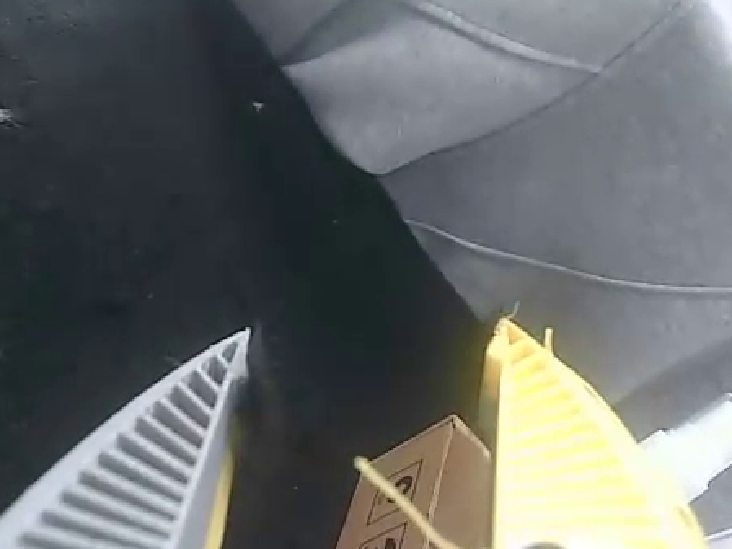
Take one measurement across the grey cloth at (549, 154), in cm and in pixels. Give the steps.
Actual size ≈ 20.9 cm
Edges: (424, 245), (726, 28)
Size in the image = √((726 - 424)² + (245 - 28)²) = 372 px
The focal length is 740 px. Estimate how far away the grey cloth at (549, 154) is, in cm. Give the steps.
Depth = focal length · actual size / size in the image = 740 · 20.9 / 372 = 41.6 cm
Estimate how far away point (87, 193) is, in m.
0.280
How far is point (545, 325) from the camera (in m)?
0.461
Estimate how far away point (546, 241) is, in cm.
44.0
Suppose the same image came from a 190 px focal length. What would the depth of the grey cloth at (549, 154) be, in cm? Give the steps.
Depth = focal length · actual size / size in the image = 190 · 20.9 / 372 = 10.7 cm
